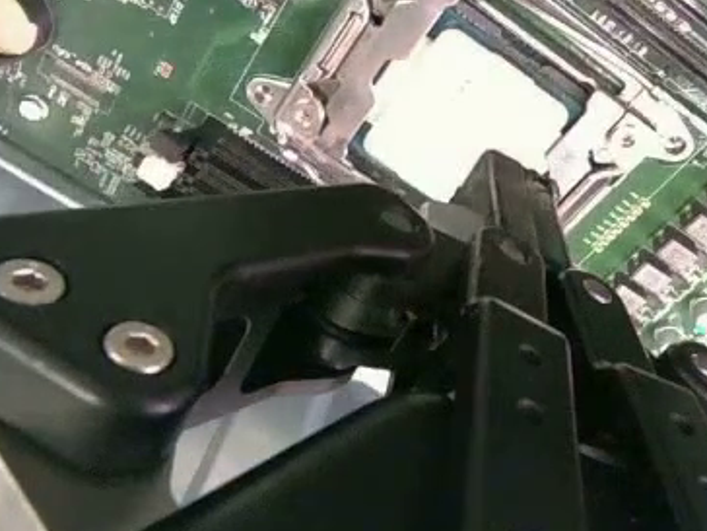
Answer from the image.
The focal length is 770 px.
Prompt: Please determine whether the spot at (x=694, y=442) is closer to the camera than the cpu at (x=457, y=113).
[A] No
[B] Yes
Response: B

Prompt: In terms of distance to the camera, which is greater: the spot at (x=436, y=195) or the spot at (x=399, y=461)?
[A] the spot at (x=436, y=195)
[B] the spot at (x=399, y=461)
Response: A

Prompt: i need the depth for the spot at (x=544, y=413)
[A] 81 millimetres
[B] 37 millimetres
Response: A

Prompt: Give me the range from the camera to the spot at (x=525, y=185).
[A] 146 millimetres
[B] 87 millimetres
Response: A

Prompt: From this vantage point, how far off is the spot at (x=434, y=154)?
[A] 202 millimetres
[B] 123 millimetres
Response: A

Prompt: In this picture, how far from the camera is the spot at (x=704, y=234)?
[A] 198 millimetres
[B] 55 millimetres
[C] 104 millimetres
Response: A

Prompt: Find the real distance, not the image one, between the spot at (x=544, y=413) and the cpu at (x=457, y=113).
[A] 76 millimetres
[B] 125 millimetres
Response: B

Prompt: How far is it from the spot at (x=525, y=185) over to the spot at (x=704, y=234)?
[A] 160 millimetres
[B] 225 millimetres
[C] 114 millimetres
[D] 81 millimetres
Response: D

